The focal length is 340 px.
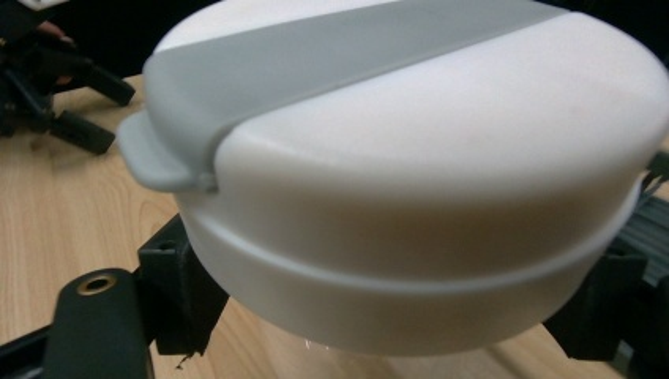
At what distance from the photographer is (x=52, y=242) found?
218 millimetres

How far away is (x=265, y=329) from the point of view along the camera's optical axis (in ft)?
0.56

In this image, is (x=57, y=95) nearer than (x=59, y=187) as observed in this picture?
No

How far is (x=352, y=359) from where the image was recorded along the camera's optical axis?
0.16 m

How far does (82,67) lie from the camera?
0.33m

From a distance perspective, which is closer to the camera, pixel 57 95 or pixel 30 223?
pixel 30 223

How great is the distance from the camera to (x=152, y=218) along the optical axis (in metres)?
0.23

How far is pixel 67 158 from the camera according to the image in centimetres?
28.7

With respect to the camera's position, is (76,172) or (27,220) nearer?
(27,220)

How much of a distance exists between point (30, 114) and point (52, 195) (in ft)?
0.20

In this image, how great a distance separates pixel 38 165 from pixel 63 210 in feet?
0.25

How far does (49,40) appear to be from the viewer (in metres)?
0.31

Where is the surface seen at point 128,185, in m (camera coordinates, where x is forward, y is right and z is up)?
(0.260, -0.157, 0.003)

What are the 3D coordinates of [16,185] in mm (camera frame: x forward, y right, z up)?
(260, -242, 3)

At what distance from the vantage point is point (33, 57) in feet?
0.96

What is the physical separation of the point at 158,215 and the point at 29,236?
0.08m

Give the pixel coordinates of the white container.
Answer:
[409, 158]
